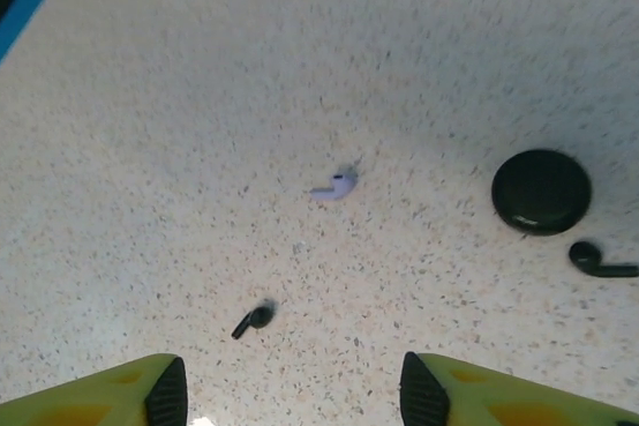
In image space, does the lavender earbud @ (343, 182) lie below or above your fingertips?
Above
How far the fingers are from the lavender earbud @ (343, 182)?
Approximately 21.3 centimetres
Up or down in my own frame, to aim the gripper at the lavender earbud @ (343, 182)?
Down
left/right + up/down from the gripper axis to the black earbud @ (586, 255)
15.4 centimetres right and 5.3 centimetres down
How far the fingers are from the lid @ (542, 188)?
Approximately 20.7 centimetres
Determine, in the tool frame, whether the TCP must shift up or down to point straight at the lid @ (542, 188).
Down
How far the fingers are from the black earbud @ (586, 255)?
Approximately 20.9 centimetres
